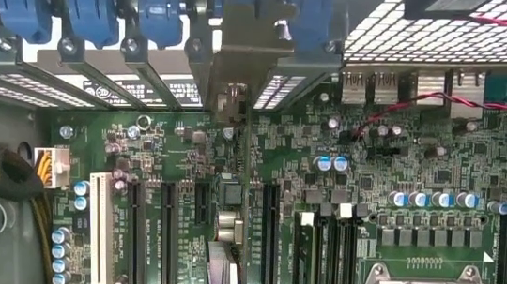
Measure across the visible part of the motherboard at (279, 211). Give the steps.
Actual span ≈ 26.5 cm
Opposite edges: (69, 185), (500, 240)
Span in the image = √((500 - 69)² + (240 - 185)²) = 434 px
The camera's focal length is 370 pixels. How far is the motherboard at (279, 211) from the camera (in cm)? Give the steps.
Distance from the camera = focal length · actual span / span in the image = 370 · 26.5 / 434 = 22.6 cm
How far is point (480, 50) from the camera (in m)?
0.161
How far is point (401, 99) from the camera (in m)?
0.206
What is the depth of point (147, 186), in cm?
22.7
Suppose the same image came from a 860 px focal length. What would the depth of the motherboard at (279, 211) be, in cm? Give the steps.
Distance from the camera = focal length · actual span / span in the image = 860 · 26.5 / 434 = 52.5 cm
